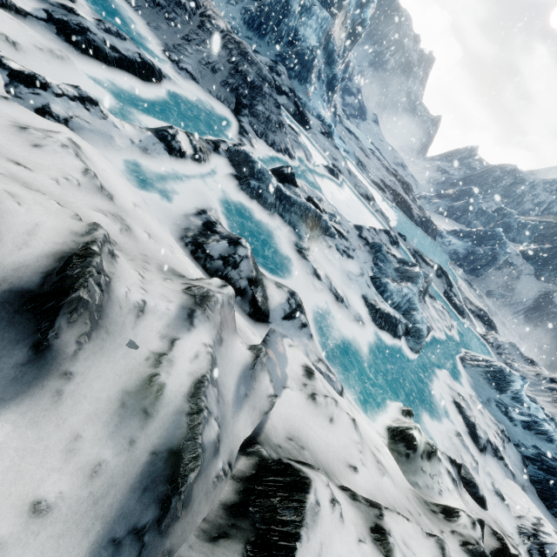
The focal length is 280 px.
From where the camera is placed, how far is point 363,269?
9711 millimetres

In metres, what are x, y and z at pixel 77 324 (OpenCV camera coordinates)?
(-1.45, 0.33, 2.00)

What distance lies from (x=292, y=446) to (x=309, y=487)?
2.66 feet

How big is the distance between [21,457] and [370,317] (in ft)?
24.7

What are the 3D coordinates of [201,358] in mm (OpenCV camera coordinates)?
(-701, 724, 2533)

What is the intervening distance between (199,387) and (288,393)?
176 cm

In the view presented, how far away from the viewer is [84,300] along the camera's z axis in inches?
79.9

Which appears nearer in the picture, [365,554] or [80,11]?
[365,554]

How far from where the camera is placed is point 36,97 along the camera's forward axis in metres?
3.99

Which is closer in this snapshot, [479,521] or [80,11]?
[479,521]

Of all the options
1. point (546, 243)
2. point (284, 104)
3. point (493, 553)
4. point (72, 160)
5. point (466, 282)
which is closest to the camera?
point (72, 160)

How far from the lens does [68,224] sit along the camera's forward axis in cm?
236

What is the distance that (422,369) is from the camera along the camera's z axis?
9.12 meters

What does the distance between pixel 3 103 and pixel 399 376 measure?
9.52 meters

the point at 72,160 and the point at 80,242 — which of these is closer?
the point at 80,242

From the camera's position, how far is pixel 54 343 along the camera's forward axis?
6.25 feet

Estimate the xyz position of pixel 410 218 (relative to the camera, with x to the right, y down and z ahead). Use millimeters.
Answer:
(13471, -6180, 28453)

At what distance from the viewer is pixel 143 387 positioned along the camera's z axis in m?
2.16

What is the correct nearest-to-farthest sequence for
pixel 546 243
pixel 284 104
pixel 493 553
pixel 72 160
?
1. pixel 72 160
2. pixel 493 553
3. pixel 284 104
4. pixel 546 243

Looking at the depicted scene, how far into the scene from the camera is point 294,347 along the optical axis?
15.6 ft

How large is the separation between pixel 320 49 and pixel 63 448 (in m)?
28.9

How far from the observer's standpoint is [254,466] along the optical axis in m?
2.53

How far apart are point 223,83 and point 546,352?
4157 centimetres
